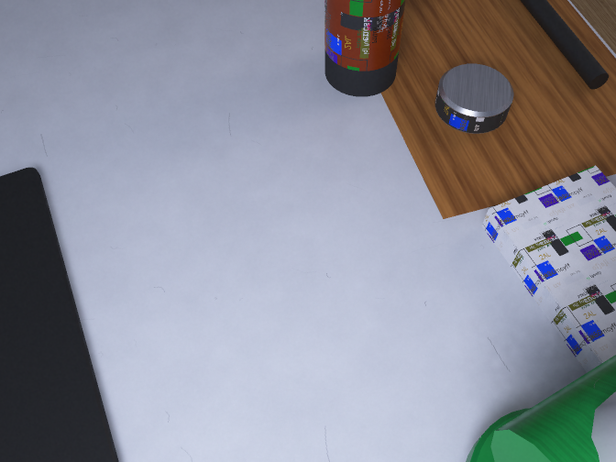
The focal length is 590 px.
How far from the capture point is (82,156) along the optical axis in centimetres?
66.0

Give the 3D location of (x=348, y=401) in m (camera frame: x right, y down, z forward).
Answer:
(0.036, 0.146, 0.504)

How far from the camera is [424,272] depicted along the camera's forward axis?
1.868 feet

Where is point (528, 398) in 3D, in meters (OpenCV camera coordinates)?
(0.191, 0.145, 0.500)

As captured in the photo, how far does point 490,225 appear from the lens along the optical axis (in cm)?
57.8

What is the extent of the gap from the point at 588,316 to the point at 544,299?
41 millimetres

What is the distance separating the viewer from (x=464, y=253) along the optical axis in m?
0.580

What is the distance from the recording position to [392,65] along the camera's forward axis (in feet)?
2.233

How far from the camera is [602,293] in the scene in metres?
0.517

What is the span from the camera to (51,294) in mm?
555

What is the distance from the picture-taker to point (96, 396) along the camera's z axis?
19.77 inches

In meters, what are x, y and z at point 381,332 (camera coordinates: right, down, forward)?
(0.068, 0.093, 0.537)

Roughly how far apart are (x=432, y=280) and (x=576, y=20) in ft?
1.491

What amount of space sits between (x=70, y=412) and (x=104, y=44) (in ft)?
1.554

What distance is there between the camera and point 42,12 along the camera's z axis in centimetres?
79.7
